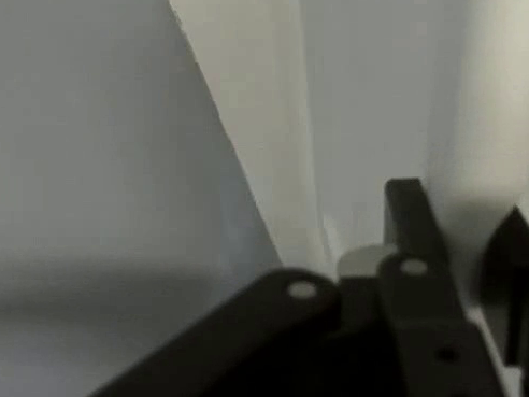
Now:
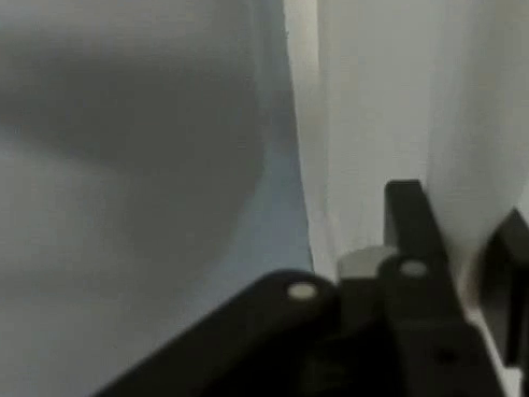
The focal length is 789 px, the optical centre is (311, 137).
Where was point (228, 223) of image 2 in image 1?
hidden
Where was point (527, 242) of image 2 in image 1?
on the gripper
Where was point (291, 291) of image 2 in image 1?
on the gripper
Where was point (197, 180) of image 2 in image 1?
hidden
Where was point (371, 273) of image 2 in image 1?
on the gripper
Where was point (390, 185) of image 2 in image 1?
on the gripper
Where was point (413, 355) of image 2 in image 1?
on the gripper
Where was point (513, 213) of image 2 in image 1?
on the gripper
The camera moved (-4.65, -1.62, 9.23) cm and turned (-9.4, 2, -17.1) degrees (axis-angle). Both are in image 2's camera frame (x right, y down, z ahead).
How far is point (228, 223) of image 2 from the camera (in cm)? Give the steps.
Same point in image 1: hidden, so can't triangulate
Depth ≈ 43.8 cm
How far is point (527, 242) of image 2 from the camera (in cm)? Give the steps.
Same point in image 1: it moves with the camera, so can't triangulate
Depth ≈ 13.9 cm
